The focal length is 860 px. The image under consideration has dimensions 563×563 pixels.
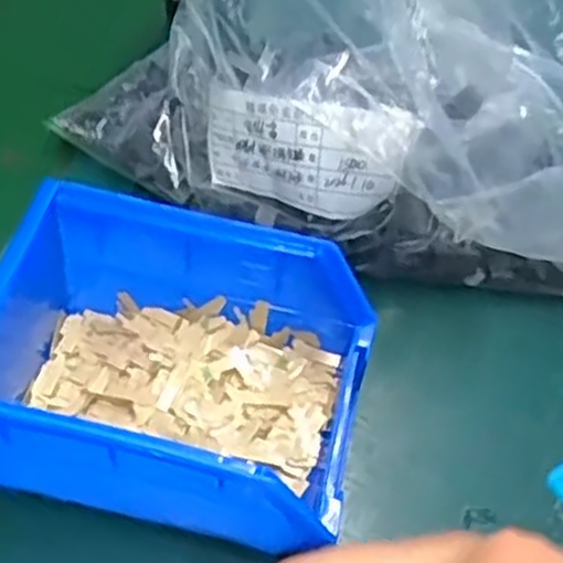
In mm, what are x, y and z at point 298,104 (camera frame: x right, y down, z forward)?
(7, -76, 374)

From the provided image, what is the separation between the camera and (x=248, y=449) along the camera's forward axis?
0.327 meters

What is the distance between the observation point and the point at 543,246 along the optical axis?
0.379m

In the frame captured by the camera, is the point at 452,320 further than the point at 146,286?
Yes

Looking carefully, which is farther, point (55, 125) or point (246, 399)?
point (55, 125)

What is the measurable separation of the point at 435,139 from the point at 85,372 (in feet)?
0.569

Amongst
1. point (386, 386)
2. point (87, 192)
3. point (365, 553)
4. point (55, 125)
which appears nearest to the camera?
point (365, 553)

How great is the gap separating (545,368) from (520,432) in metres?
0.040

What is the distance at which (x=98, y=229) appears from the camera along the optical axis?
13.43 inches

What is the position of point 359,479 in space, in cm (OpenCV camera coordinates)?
(3.2, 8.1, 34.3)

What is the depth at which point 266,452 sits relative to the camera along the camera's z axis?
0.328 m

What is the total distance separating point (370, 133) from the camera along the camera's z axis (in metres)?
0.365

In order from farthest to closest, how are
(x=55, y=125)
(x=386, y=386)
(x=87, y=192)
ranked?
(x=55, y=125) → (x=386, y=386) → (x=87, y=192)

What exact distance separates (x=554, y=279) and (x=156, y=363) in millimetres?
205

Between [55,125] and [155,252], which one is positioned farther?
[55,125]

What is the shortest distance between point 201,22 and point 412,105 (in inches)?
4.79

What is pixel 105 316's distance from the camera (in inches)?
14.66

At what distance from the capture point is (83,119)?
45.8 centimetres

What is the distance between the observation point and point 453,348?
403 mm

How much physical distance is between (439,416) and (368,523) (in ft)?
0.221

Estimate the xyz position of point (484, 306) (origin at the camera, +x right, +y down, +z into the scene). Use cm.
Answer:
(10.0, 1.3, 42.1)

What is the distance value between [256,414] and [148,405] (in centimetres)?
4.3

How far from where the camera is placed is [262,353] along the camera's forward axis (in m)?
0.350
